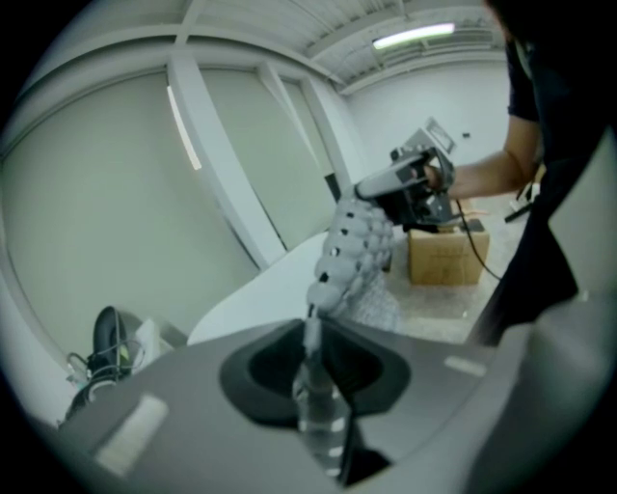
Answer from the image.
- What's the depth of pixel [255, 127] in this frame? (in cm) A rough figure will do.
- 110 cm
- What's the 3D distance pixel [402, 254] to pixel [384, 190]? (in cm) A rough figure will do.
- 154 cm
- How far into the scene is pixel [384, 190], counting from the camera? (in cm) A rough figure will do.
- 16 cm
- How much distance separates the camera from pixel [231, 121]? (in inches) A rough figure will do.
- 37 in
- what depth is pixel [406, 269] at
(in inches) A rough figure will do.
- 47 in
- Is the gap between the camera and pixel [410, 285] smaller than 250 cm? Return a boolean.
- true
